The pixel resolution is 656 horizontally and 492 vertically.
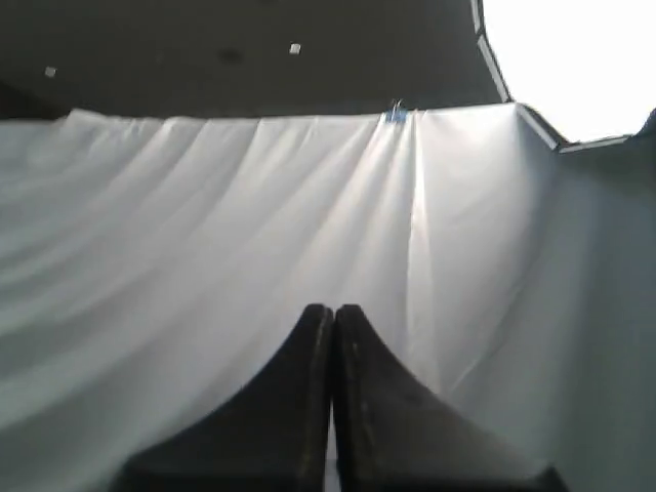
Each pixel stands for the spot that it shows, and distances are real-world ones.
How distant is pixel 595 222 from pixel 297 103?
38.53 inches

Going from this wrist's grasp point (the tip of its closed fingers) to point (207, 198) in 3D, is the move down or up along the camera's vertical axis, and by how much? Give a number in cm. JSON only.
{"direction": "up", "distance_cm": 9.8}

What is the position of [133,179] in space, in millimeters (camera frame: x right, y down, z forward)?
(-446, -106, 1169)

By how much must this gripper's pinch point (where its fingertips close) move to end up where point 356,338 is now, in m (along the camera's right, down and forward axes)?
(0.004, -0.012, -0.023)

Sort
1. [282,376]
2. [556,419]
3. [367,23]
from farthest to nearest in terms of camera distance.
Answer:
[367,23] > [556,419] > [282,376]

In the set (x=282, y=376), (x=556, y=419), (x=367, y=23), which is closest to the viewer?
(x=282, y=376)

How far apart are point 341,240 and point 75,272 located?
595 millimetres

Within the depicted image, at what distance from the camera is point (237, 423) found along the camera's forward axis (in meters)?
0.066

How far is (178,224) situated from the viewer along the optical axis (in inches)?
45.96

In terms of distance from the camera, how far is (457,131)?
1268 mm

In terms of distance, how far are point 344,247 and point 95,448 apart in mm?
701

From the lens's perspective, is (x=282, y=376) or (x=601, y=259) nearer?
(x=282, y=376)

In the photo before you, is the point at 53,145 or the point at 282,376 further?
the point at 53,145

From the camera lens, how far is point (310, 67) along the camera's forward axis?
4.819ft

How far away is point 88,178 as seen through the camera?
3.800ft

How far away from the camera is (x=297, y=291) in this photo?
116.6 cm

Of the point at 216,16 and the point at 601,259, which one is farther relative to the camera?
the point at 216,16

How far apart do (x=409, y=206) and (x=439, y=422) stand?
116.8 cm

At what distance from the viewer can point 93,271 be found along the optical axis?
3.673 ft

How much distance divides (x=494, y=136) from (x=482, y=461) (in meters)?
1.264

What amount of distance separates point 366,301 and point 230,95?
896mm

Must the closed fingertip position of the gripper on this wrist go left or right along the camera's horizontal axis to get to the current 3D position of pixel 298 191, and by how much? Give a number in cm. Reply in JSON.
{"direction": "left", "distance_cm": 7.0}

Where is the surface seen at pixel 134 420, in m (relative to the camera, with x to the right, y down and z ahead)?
(-0.422, 0.427, 1.117)

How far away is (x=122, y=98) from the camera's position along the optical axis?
175.9 cm

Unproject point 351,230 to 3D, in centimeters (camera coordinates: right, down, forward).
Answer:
(5.6, 1.0, 120.0)

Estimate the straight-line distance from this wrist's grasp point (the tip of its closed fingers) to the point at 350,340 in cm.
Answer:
2.6

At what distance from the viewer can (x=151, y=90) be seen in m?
1.688
